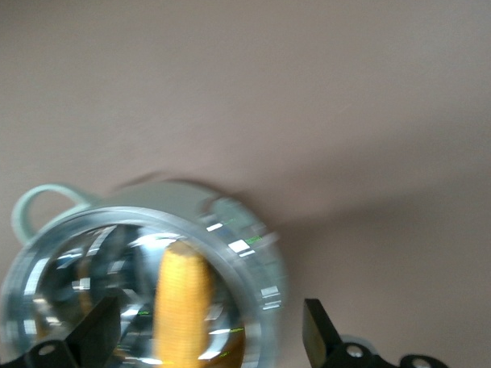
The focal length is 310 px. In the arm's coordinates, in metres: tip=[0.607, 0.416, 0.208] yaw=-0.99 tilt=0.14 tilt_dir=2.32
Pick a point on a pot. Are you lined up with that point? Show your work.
Pot: at (252, 253)
Going straight down, the gripper lands at: (235, 250)
Gap right in the picture ≈ 0.012 m
Gap up in the picture ≈ -0.009 m
Picture right, in the arm's axes = (cos(yaw), sin(yaw)) = (cos(-0.99), sin(-0.99)) = (0.549, -0.836)
Picture up, in the arm's axes = (-sin(yaw), cos(yaw)) = (0.836, 0.549)
Move = gap right · picture right + gap up · picture up = 0.012 · (0.549, -0.836) + (-0.009) · (0.836, 0.549) = (-0.001, -0.015) m
Target = tip + move = (0.607, 0.416) + (-0.001, -0.015) = (0.606, 0.401) m
Length of the move = √((-0.001)² + (-0.015)²) = 0.015 m
Lined up (within 0.02 m)? 0.015 < 0.02, so yes
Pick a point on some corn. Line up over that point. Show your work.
Corn: at (181, 309)
Going straight down, the gripper lands at: (235, 250)
Gap right in the picture ≈ -0.048 m
Gap up in the picture ≈ -0.053 m
Picture right, in the arm's axes = (cos(yaw), sin(yaw)) = (cos(-0.99), sin(-0.99)) = (0.549, -0.836)
Picture up, in the arm's axes = (-sin(yaw), cos(yaw)) = (0.836, 0.549)
Move = gap right · picture right + gap up · picture up = -0.048 · (0.549, -0.836) + (-0.053) · (0.836, 0.549) = (-0.071, 0.011) m
Target = tip + move = (0.607, 0.416) + (-0.071, 0.011) = (0.536, 0.427) m
Length of the move = √((-0.071)² + 0.011²) = 0.072 m
Already lined up (within 0.02 m)? 0.072 ≥ 0.02, so no
